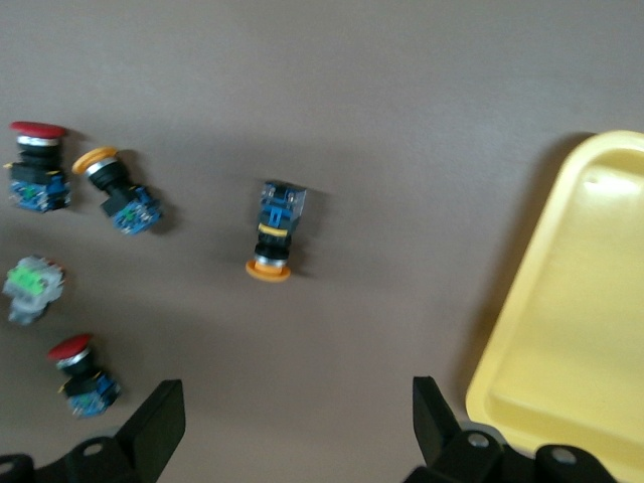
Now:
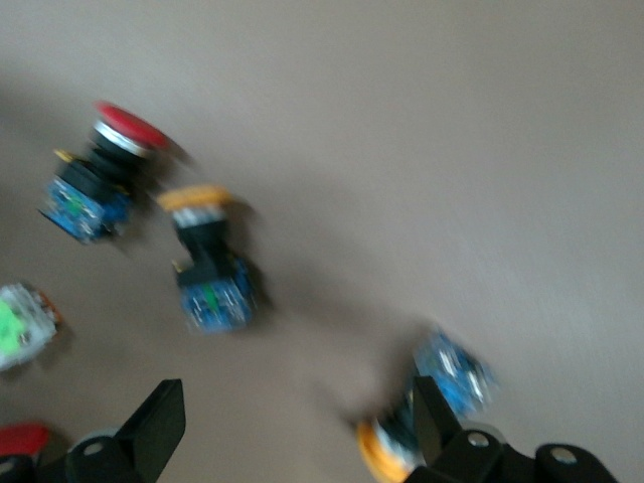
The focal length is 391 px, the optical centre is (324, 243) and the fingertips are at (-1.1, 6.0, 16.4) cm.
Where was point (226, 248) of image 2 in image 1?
[130, 184]
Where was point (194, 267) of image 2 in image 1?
[110, 200]
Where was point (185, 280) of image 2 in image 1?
[109, 210]
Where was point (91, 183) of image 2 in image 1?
[33, 175]
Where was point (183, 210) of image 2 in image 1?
[87, 169]
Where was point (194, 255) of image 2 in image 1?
[110, 194]
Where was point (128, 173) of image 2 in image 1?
[53, 160]
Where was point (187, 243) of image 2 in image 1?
[102, 188]
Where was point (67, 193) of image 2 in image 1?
[23, 186]
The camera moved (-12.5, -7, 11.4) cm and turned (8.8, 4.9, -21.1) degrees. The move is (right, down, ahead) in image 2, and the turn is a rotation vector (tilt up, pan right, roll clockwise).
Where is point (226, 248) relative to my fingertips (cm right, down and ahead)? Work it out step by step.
Match in image 1: (130, 184)
Lens distortion: small
Corrected for the turn = (130, 184) rotated by (-8.8, -4.9, 21.1) degrees = (117, 169)
Disparity in x = 117 - 226 = -109 px
Pixels from centre = 117 - 324 = -207 px
Depth = (focal length * move right - pixels from centre * move ahead) / disparity = (391 * (-12.5) - (-207) * 11.4) / (-109) = (-4887.5 - (-2359.8)) / (-109) = -2527.7 / (-109) = 23.2 cm
Right of the camera = (x - centre x) * depth / focal length = (226 - 324) * 23.2 / 391 = -5.8 cm
Down from the camera = (y - centre y) * depth / focal length = (248 - 243) * 23.2 / 391 = 0.3 cm
From the fingertips = (right, down, depth) - fingertips = (-5.8, 0.3, 23.2) - (-1.1, 6.0, 16.4) = (-4.7, -5.7, 6.8) cm
Is that point where the fingertips would close? no
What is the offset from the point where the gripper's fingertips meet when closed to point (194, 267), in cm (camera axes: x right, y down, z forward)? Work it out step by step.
Match in image 1: (110, 200)
Lens distortion: small
Corrected for the turn = (110, 200) rotated by (-8.8, -4.9, 21.1) degrees = (90, 176)
Disparity in x = 90 - 194 = -104 px
Pixels from centre = 90 - 324 = -234 px
Depth = (focal length * move right - pixels from centre * move ahead) / disparity = (391 * (-12.5) - (-234) * 11.4) / (-104) = (-4887.5 - (-2667.6)) / (-104) = -2219.9 / (-104) = 21.3 cm
Right of the camera = (x - centre x) * depth / focal length = (194 - 324) * 21.3 / 391 = -7.1 cm
Down from the camera = (y - centre y) * depth / focal length = (267 - 243) * 21.3 / 391 = 1.3 cm
From the fingertips = (right, down, depth) - fingertips = (-7.1, 1.3, 21.3) - (-1.1, 6.0, 16.4) = (-6.0, -4.7, 4.9) cm
Is that point where the fingertips would close? no
